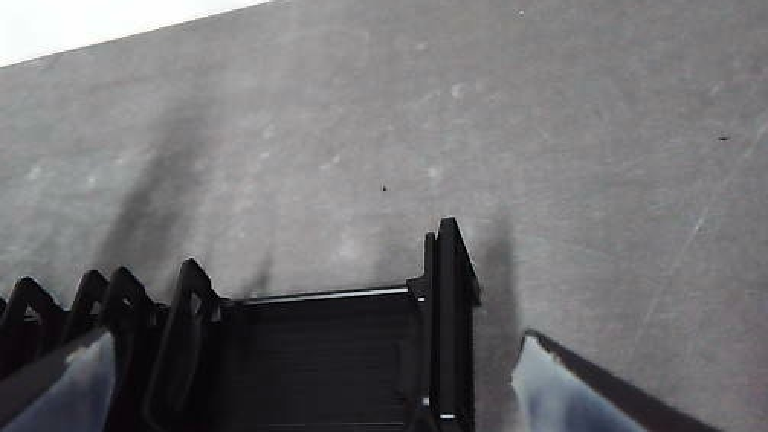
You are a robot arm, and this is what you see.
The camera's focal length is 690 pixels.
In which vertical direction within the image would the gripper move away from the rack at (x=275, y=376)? Up
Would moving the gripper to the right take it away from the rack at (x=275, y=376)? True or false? True
